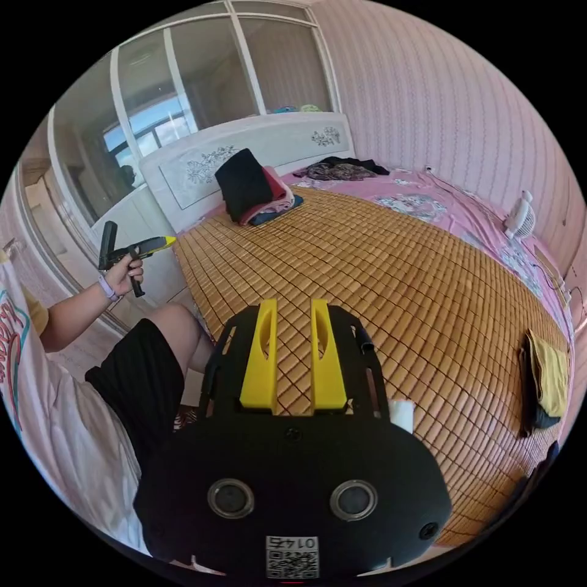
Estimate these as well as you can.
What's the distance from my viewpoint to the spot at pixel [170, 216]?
74.6 cm

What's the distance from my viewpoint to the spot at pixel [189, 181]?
71.5 cm

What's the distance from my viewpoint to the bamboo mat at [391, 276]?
36.5 cm

